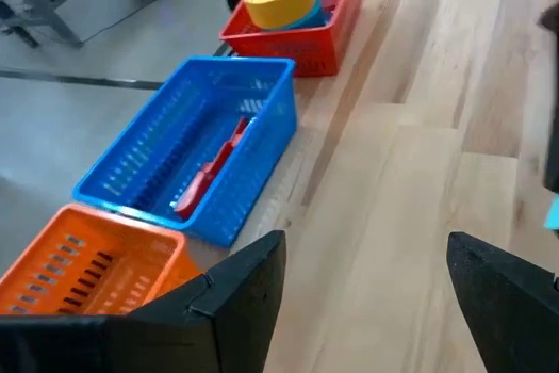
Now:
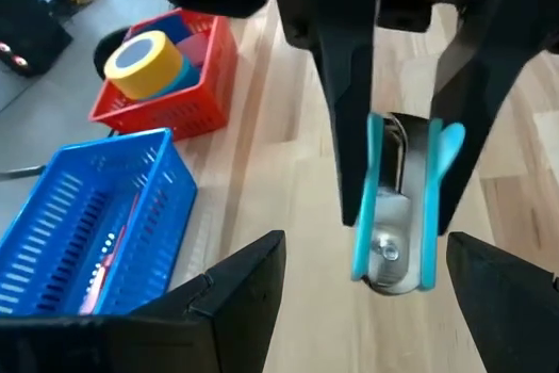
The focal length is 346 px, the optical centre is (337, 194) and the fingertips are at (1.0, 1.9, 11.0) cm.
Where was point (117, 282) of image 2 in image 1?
[216, 194]
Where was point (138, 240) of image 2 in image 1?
[240, 162]
